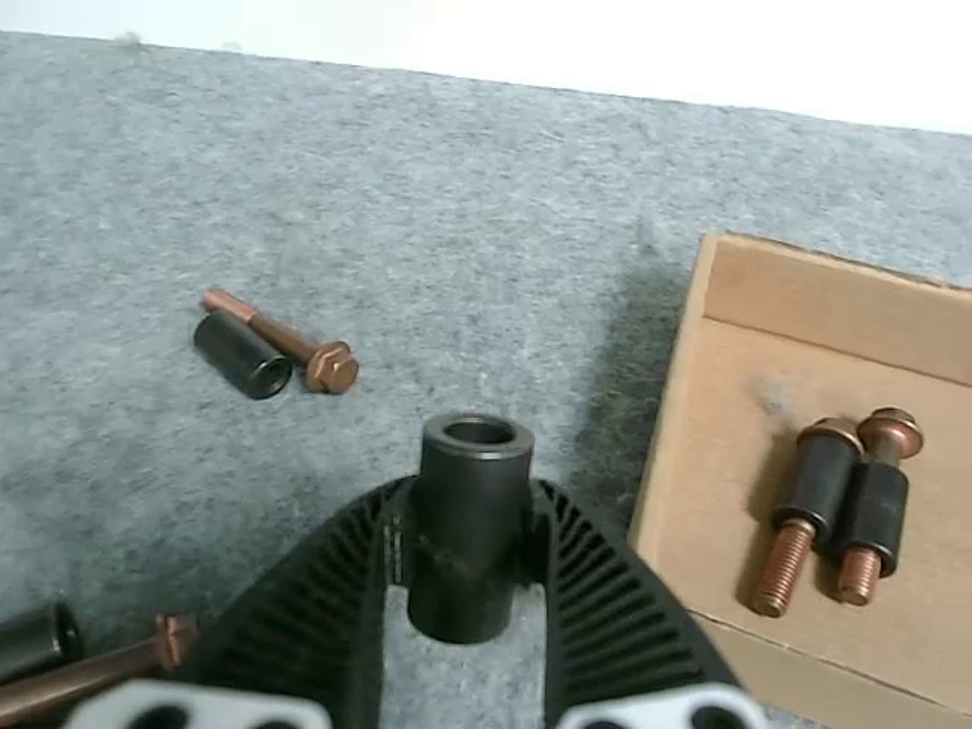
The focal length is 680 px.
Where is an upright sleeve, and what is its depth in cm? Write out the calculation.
Position in the image: (473, 463)
Opposite edges: (452, 643), (472, 413)
Span in pixels = √((472 - 452)² + (643 - 413)²) = 231 px
True span ≈ 4.1 cm
Distance = focal length · true span / span in pixels = 680 · 4.1 / 231 = 12.1 cm
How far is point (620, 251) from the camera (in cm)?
31.5
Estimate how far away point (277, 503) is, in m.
0.21
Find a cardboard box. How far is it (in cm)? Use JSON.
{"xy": [761, 283], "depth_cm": 26.4}
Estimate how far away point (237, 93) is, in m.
0.39
